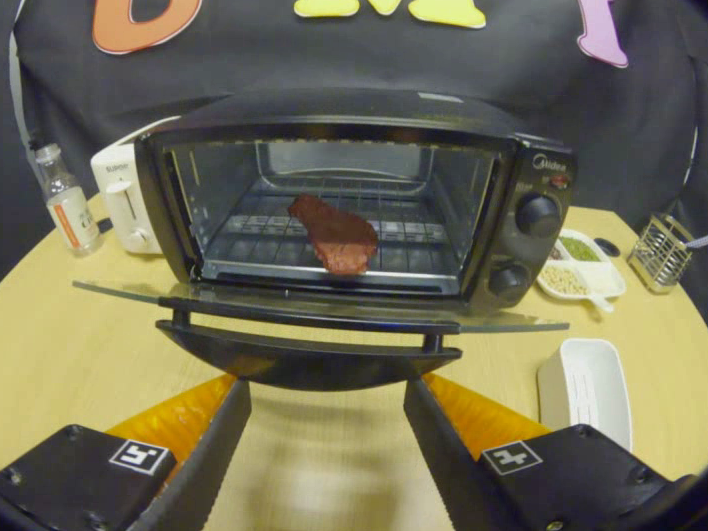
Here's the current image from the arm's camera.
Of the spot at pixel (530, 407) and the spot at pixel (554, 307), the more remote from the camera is the spot at pixel (554, 307).
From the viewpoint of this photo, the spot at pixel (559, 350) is 22.5 centimetres away.
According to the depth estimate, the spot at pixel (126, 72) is 40.5 centimetres from the camera.
